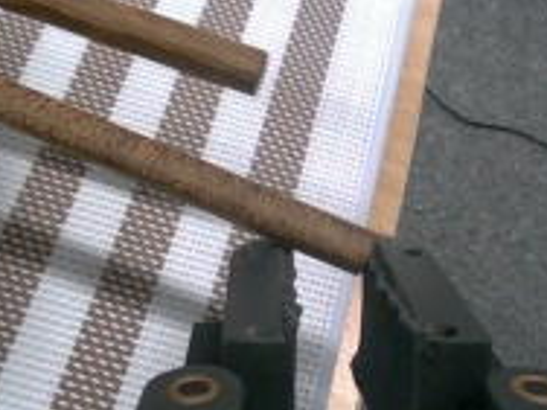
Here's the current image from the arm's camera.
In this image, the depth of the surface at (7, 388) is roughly 117 millimetres.
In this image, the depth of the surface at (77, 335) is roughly 123 millimetres.
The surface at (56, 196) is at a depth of 135 millimetres.
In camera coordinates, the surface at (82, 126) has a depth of 90 millimetres.
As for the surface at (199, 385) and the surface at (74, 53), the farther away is the surface at (74, 53).
